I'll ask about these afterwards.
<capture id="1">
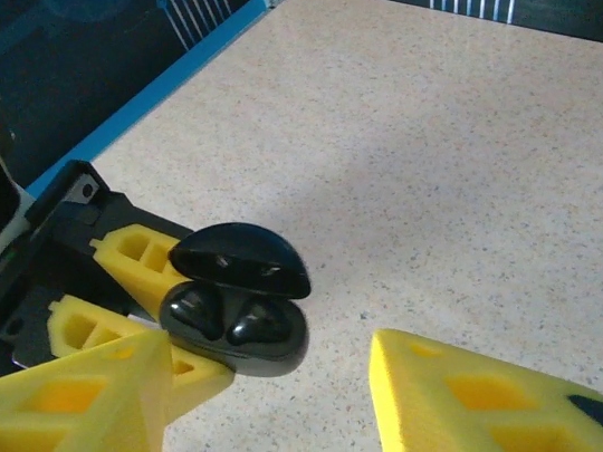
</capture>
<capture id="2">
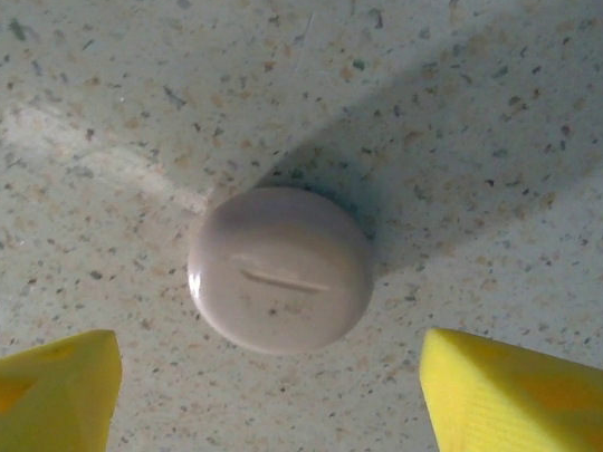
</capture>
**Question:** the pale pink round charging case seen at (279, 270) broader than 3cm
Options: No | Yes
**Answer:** Yes

